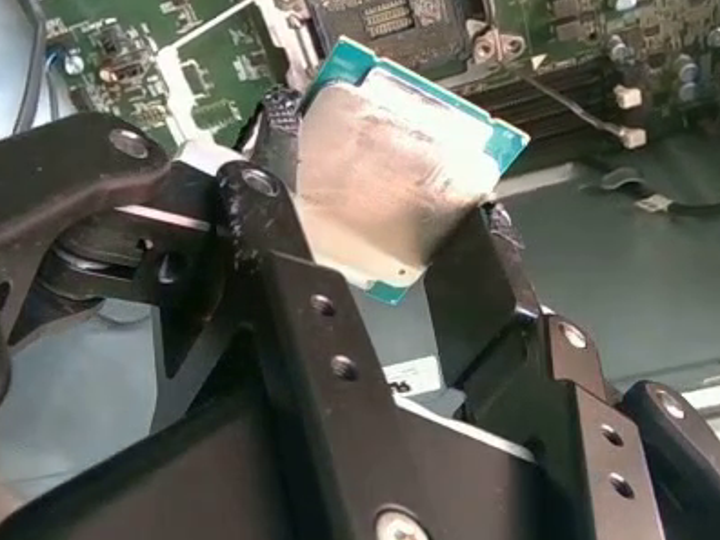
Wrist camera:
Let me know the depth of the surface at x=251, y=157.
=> 5.0 inches
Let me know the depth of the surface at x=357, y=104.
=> 5.3 inches
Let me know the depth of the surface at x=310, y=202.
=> 5.8 inches
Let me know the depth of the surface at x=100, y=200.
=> 3.6 inches
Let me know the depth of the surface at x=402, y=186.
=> 5.8 inches
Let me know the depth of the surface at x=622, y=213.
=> 12.1 inches
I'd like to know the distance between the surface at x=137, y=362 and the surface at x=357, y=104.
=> 8.6 inches
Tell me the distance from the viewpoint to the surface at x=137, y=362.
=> 12.5 inches
